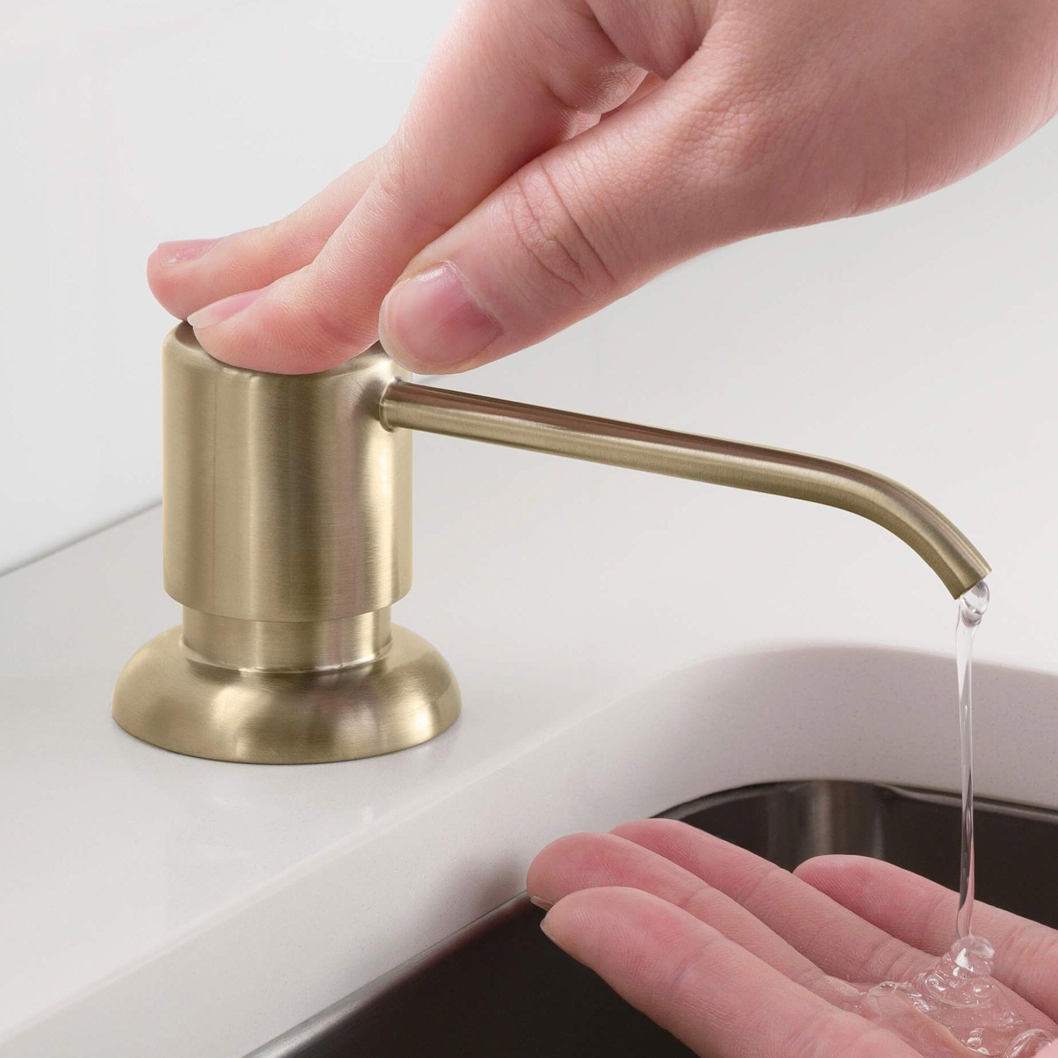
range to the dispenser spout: 32.3 cm.
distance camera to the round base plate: 36.3 cm.
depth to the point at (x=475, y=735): 37.6 cm.
